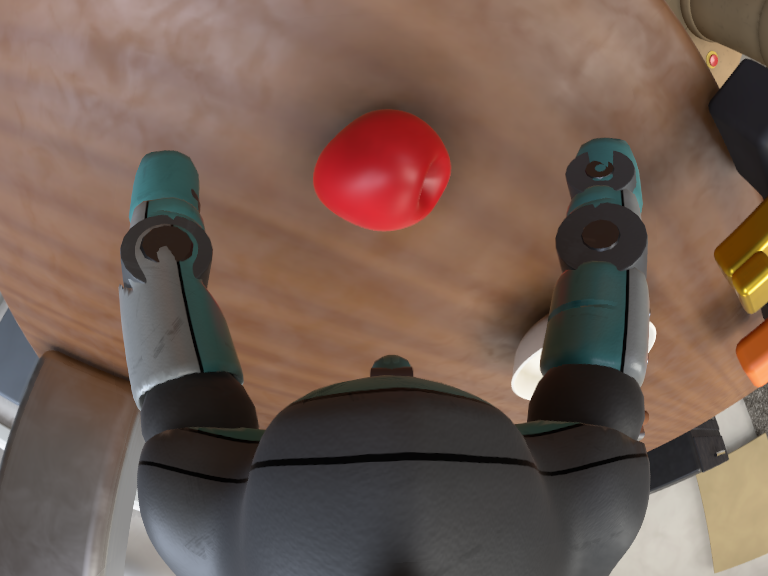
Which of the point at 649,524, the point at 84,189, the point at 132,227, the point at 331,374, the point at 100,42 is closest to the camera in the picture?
the point at 132,227

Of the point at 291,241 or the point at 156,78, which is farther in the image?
the point at 291,241

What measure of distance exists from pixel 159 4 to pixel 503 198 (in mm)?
236

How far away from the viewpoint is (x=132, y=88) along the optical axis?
144mm

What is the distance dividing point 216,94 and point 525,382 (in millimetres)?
356

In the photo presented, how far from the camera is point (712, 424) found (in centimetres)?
129.3

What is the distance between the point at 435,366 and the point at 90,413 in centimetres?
47.9

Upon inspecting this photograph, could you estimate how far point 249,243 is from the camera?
9.39 inches

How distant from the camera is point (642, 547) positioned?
2182mm

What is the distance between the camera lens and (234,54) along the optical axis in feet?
0.463

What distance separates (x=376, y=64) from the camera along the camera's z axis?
151 millimetres

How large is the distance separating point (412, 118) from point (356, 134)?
0.028 m

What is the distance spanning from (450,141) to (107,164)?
22.9 cm

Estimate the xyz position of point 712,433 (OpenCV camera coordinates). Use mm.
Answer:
(1872, 829, 1238)

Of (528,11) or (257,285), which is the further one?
(257,285)

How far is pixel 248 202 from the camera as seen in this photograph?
0.697 feet

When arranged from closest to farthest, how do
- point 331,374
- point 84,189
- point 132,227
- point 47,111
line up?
point 132,227
point 47,111
point 84,189
point 331,374

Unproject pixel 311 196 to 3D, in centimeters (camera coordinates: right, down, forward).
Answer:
(-4.5, -5.7, 21.1)

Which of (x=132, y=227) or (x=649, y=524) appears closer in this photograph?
(x=132, y=227)

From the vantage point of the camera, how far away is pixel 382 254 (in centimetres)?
24.9

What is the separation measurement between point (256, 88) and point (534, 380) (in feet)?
1.166

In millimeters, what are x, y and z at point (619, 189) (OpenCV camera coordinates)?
(60, -25, 73)

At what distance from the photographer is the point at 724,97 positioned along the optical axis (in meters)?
0.123
